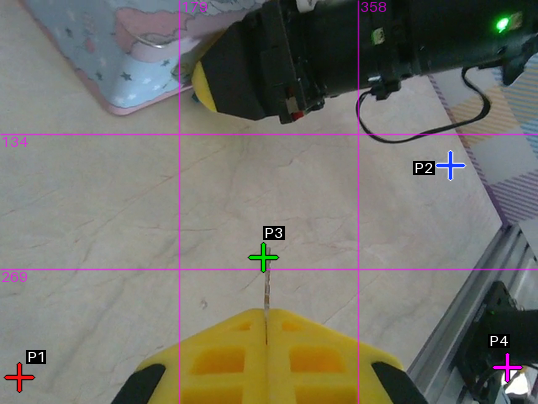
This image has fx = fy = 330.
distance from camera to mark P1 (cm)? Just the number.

16.1

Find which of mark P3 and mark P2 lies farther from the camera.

mark P2

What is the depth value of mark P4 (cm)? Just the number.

39.6

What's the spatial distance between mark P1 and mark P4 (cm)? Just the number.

48.9

